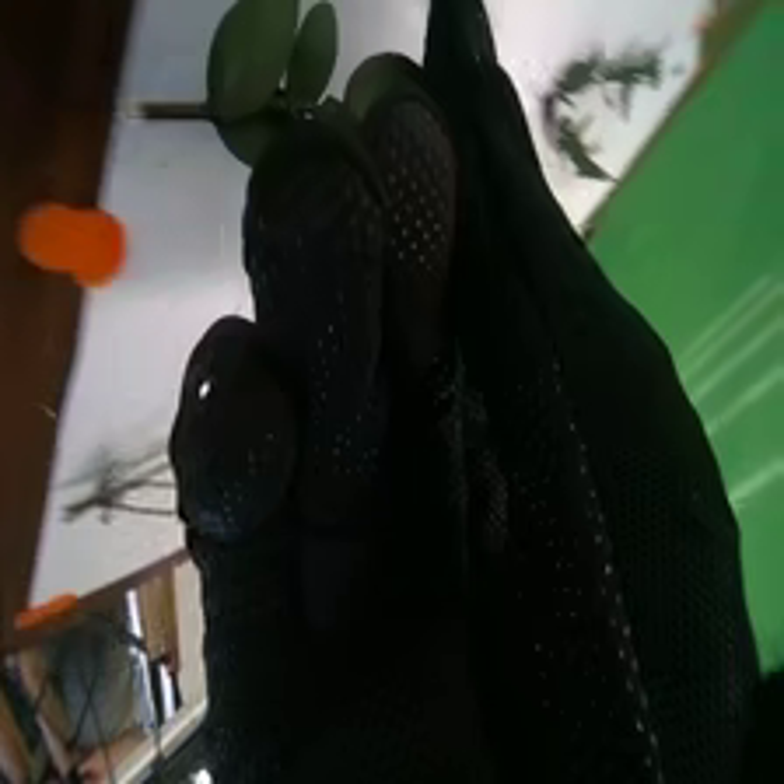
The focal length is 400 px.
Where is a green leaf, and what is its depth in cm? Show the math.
Location: (250, 47)
Opposite edges: (210, 51), (286, 66)
Apparent size = √((286 - 210)² + (66 - 51)²) = 77 px
Real size ≈ 1.8 cm
Distance = focal length · real size / apparent size = 400 · 1.8 / 77 = 9.4 cm
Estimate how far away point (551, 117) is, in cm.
21.9
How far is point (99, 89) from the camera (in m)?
0.082
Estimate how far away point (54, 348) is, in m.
0.108
